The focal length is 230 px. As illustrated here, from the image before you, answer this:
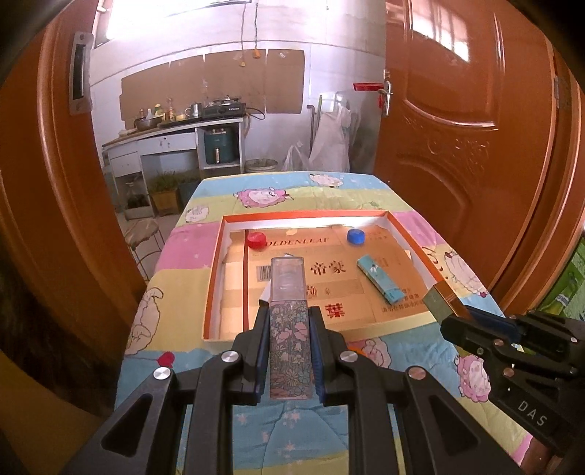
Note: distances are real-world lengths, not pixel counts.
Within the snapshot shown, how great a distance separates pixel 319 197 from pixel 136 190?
1.825 metres

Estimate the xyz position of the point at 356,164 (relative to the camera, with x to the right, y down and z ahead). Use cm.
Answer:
(50.0, -69.4, 155.9)

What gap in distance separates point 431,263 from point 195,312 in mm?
322

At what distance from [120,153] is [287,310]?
6.469 feet

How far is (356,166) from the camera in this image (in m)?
1.564

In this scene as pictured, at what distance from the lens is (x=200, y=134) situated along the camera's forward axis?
1.389 m

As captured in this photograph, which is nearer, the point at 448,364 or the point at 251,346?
the point at 251,346

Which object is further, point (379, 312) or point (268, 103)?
point (268, 103)

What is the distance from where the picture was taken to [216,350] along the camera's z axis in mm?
197

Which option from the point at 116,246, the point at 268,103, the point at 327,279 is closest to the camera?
the point at 116,246

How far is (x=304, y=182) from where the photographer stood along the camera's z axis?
0.564m

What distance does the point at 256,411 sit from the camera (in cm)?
16.4

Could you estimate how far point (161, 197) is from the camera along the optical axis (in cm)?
160.2

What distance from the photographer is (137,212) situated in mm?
1641

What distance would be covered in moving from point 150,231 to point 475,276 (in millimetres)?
1344

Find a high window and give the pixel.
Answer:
(159, 6)

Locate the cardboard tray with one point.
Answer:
[234,277]

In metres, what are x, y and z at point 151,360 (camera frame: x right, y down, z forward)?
(-0.148, 0.112, 0.186)

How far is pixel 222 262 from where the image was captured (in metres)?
0.307
